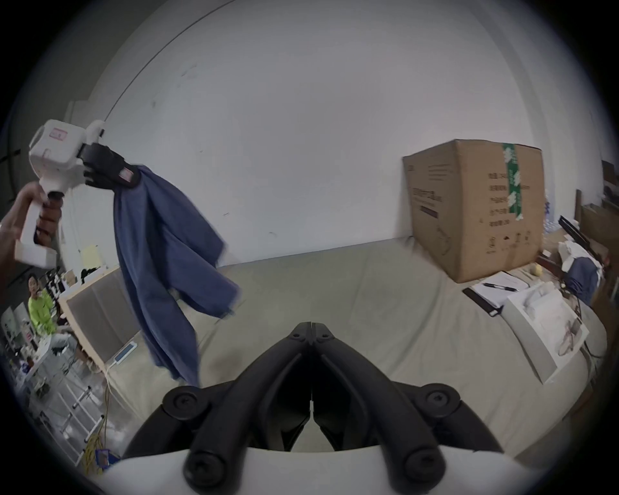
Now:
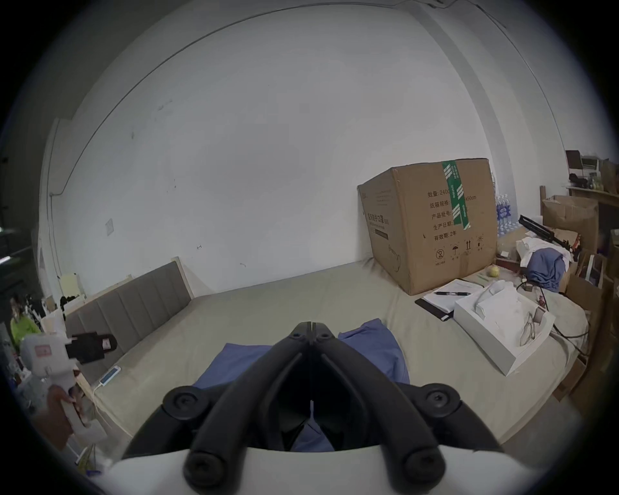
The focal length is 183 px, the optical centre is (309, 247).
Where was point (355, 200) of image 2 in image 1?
[399, 172]
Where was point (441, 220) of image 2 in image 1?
[498, 206]
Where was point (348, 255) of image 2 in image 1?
[386, 230]
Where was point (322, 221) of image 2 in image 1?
[362, 192]
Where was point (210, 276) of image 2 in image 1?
[237, 244]
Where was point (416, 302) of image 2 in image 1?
[463, 291]
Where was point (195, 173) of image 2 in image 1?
[223, 137]
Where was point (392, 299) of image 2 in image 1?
[439, 285]
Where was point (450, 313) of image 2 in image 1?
[499, 309]
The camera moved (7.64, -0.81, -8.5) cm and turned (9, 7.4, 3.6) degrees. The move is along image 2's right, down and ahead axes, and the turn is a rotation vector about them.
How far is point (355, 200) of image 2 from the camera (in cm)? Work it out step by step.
Match in image 1: (399, 172)
Lens distortion: too large to triangulate
Depth ≈ 118.0 cm
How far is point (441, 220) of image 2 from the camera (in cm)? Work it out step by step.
Match in image 1: (498, 206)
Lens distortion: too large to triangulate
Depth ≈ 57.5 cm
